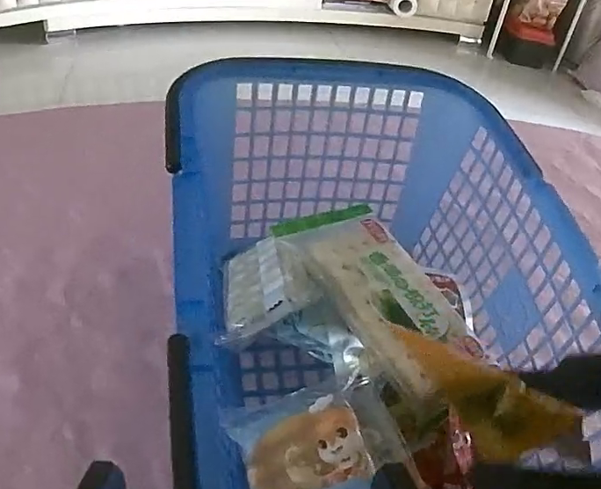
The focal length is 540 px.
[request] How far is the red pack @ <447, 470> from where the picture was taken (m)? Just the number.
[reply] 0.220
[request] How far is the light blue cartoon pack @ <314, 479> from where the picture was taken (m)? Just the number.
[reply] 0.193
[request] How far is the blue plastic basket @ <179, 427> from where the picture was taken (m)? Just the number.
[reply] 0.140
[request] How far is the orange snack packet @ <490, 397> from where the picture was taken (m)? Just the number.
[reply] 0.161
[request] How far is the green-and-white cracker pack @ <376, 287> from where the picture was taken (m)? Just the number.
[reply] 0.268
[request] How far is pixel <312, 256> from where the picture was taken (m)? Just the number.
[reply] 0.277
